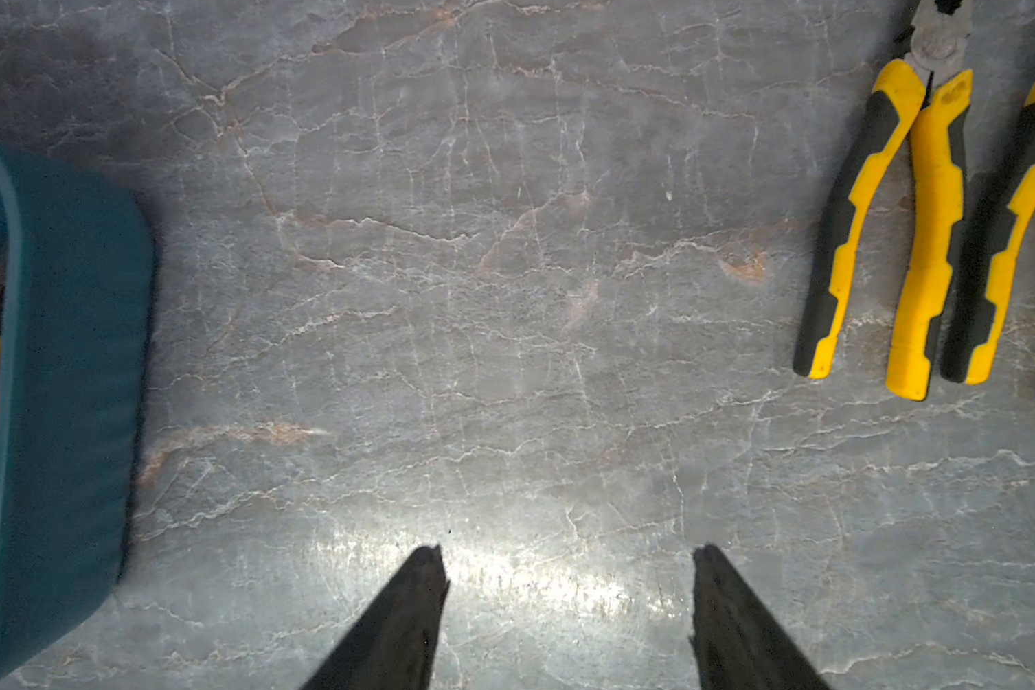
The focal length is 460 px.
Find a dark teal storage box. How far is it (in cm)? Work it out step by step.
Pixel: (74, 229)
Edges: (26, 154), (26, 660)
Size in pixels = 660 - 154 = 506 px
Actual size: about 19.9 cm
Distance = focal length * actual size / size in pixels = 460 * 19.9 / 506 = 18.1 cm
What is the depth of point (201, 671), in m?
0.24
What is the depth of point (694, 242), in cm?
21.3
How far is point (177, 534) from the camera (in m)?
0.24
